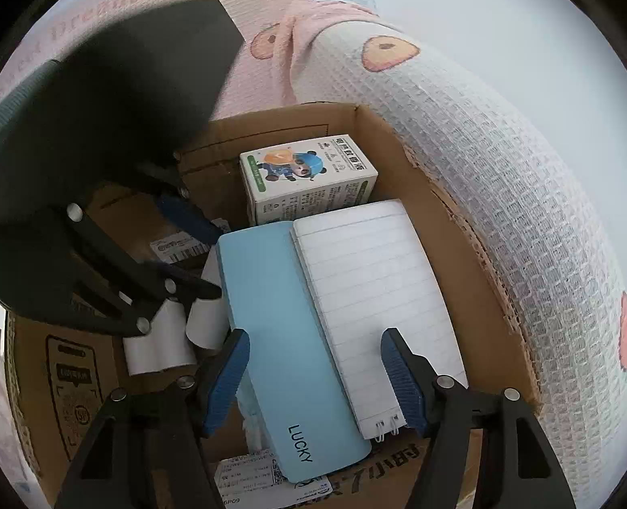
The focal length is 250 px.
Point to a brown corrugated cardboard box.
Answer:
(441,245)

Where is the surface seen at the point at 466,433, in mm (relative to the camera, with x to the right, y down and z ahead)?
(47, 54, 49)

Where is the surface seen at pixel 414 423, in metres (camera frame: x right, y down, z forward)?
(0.038, 0.063, 0.071)

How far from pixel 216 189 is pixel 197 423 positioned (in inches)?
7.31

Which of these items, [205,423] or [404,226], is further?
[404,226]

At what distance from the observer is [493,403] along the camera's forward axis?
0.06m

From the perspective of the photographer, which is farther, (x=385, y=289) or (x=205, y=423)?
(x=385, y=289)

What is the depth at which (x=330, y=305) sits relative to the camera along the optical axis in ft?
0.47

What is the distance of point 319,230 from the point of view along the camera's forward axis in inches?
6.32

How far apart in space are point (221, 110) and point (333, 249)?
0.37 m

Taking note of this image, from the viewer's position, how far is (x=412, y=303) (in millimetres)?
145

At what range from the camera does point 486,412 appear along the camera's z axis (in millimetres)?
60

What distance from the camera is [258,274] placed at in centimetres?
15.5

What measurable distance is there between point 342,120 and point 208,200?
137 millimetres

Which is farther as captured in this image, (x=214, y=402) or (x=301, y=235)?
(x=301, y=235)

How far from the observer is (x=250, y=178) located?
159 mm

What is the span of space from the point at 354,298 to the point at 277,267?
5.3 cm

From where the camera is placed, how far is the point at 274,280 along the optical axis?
0.15m

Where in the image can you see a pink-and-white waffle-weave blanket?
[493, 164]

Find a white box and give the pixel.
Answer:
(308, 181)
